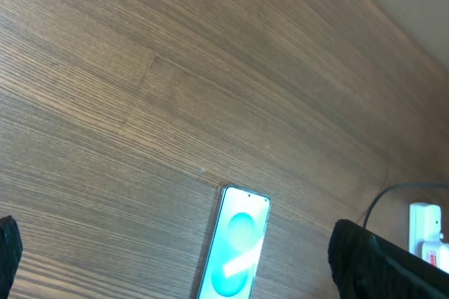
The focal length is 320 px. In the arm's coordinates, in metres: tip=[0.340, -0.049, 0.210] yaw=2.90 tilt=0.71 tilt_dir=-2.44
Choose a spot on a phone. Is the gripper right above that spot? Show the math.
Phone: pixel (244, 206)
Where the gripper would land: (70, 179)
Offset right in the picture ≈ 0.195 m
Offset up in the picture ≈ -0.036 m
Picture right, in the arm's axes = (cos(yaw), sin(yaw)) = (cos(2.90), sin(2.90)) = (-0.971, 0.239)
Picture up, in the arm's axes = (-sin(yaw), cos(yaw)) = (-0.239, -0.971)
Move = offset right × picture right + offset up × picture up = 0.195 × (-0.971, 0.239) + (-0.036) × (-0.239, -0.971) = (-0.181, 0.082) m
New position = tip + move = (0.340, -0.049) + (-0.181, 0.082) = (0.159, 0.033) m
Length of the move = √((-0.181)² + 0.082²) = 0.199 m
Lined up (within 0.02 m)? 0.199 ≥ 0.02, so no
